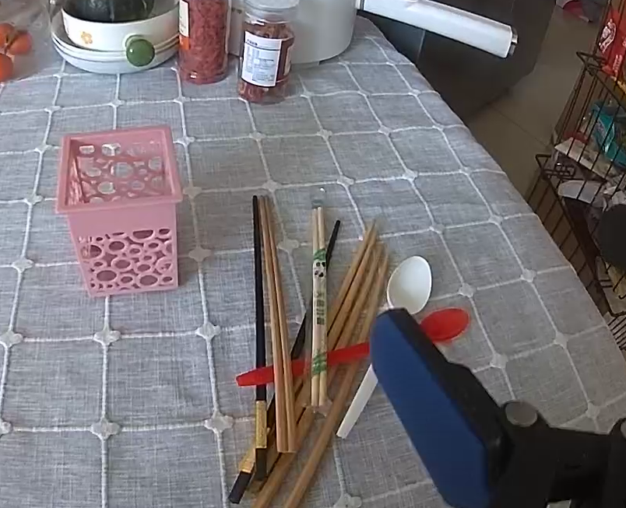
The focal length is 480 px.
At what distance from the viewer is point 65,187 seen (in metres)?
0.258

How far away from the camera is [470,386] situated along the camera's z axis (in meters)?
0.091

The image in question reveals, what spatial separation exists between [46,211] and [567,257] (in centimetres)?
68.0

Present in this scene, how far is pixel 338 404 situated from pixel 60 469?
7.01 inches

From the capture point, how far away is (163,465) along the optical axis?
262 mm

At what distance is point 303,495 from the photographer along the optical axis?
26.5 cm

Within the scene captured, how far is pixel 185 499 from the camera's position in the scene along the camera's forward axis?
25.3 cm

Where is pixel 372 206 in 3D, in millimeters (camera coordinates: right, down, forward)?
(55, -42, 437)

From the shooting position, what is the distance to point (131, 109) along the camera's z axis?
46.1cm

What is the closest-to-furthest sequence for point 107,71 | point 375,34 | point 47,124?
point 47,124 < point 107,71 < point 375,34

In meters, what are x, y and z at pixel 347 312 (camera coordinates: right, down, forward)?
(0.027, 0.043, 0.355)

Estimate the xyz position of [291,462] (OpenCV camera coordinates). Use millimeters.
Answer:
(-6, 129, 279)

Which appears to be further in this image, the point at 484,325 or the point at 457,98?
the point at 457,98

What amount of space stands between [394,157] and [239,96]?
18.4 cm

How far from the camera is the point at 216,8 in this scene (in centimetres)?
44.5

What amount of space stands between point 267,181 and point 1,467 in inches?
12.62

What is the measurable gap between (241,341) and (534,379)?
0.764 feet

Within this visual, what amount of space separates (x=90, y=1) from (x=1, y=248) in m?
0.307

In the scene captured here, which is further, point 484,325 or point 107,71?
point 107,71

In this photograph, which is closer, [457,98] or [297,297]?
[297,297]

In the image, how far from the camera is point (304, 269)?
14.90 inches

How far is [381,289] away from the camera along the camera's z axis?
37.9 centimetres

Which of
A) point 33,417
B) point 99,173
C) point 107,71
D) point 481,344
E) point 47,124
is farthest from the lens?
point 107,71
